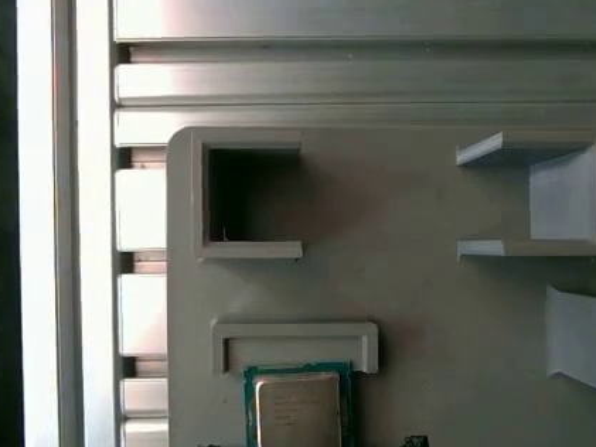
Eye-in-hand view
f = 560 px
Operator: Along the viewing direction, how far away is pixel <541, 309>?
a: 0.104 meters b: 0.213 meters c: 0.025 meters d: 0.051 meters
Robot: b
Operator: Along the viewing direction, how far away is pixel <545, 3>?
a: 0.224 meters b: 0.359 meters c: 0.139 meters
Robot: a
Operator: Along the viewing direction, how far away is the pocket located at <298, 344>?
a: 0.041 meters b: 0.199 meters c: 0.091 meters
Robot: b
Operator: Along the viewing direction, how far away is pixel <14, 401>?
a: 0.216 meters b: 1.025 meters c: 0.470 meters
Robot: b
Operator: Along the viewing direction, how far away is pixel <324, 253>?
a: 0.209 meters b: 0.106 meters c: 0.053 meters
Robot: a
